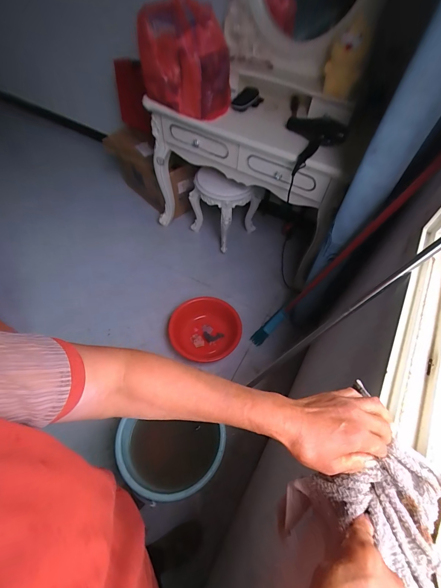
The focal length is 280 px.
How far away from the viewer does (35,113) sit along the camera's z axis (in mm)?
2072

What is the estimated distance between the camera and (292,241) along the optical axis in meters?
1.71

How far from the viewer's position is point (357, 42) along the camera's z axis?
1.04 metres

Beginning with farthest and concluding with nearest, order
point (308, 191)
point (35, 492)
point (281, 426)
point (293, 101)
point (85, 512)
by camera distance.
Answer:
point (293, 101)
point (308, 191)
point (281, 426)
point (85, 512)
point (35, 492)

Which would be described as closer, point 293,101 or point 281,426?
point 281,426

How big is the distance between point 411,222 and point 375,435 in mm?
676

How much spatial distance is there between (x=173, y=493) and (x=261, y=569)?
376 millimetres

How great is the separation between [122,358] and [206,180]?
1330 mm

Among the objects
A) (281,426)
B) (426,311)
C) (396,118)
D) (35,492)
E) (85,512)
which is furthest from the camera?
(396,118)

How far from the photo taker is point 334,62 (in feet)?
3.68

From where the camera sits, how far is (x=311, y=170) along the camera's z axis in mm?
1050

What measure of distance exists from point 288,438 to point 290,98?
137.3 cm

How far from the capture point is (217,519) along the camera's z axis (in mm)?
1026

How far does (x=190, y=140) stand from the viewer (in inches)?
49.50

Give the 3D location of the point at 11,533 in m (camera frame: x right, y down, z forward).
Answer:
(-0.121, 0.139, 0.162)

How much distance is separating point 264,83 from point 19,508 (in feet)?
4.73

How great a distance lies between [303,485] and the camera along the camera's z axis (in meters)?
0.38

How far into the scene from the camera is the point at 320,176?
42.40 inches

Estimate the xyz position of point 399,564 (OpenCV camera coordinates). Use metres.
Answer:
(0.180, 0.273, 0.274)

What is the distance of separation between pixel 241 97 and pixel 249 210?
27.80 inches

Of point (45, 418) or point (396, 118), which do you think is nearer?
point (45, 418)

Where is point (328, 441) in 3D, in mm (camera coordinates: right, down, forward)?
(118, 161, 301)

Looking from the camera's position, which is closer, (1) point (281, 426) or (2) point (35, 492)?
(2) point (35, 492)
